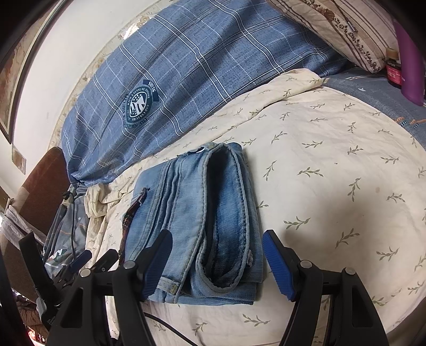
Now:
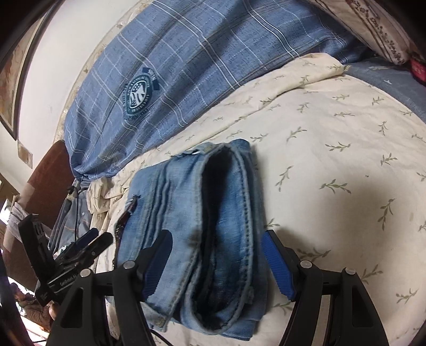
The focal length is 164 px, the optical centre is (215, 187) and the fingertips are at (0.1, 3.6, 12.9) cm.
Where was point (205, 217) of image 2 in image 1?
[209, 200]
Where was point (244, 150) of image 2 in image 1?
[237, 151]
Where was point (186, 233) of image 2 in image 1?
[193, 214]
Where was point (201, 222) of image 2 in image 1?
[205, 204]
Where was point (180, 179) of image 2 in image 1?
[187, 171]
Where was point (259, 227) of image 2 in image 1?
[252, 206]
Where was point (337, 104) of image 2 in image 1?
[313, 112]
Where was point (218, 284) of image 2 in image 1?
[221, 254]
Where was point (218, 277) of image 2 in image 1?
[221, 249]
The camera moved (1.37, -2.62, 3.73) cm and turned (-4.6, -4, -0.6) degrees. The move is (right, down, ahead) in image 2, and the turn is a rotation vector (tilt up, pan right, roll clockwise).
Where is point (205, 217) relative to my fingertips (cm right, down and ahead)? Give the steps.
Match in image 1: (209, 200)
Lens distortion: small
Corrected for the turn = (209, 200) rotated by (4.6, 4, 0.6) degrees = (220, 187)
Parallax in y = 187 - 217 = -30 px
Pixels from centre = 187 - 187 = 0 px
Depth = (focal length * move down - pixels from centre * move ahead) / parallax = (164 * (-2.62) - 0 * 3.73) / (-30) = (-429.68 - 0) / (-30) = -429.68 / (-30) = 14.3 cm
Right of the camera = (x - centre x) * depth / focal length = (205 - 215) * 14.3 / 164 = -0.9 cm
Down from the camera = (y - centre y) * depth / focal length = (217 - 187) * 14.3 / 164 = 2.6 cm
From the fingertips = (right, down, depth) - fingertips = (-0.9, 2.6, 14.3) - (0.1, 3.6, 12.9) = (-1.0, -1.0, 1.4) cm
Would the fingertips close on that exact spot? no
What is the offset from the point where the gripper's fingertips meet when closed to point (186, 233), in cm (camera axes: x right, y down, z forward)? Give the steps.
Match in image 1: (193, 214)
Lens distortion: small
Corrected for the turn = (193, 214) rotated by (4.6, 4, 0.6) degrees = (205, 200)
Parallax in y = 200 - 233 = -33 px
Pixels from centre = 200 - 187 = 13 px
Depth = (focal length * move down - pixels from centre * move ahead) / parallax = (164 * (-2.62) - 13 * 3.73) / (-33) = (-429.68 - 48.49) / (-33) = -478.17 / (-33) = 14.5 cm
Right of the camera: about -2.7 cm
Down from the camera: about 4.2 cm
From the fingertips = (right, down, depth) - fingertips = (-2.7, 4.2, 14.5) - (0.1, 3.6, 12.9) = (-2.8, 0.6, 1.6) cm
Would the fingertips close on that exact spot? maybe
